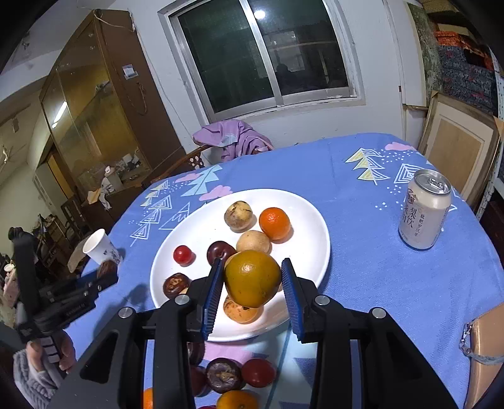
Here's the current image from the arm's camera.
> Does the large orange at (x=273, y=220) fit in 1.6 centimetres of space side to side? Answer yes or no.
No.
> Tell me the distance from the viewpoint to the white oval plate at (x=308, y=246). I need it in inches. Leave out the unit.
9.5
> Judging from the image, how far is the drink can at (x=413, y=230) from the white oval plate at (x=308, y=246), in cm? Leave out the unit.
14.3
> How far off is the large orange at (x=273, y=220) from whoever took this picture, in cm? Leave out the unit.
25.0
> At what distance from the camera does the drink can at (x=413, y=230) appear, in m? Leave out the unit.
0.178
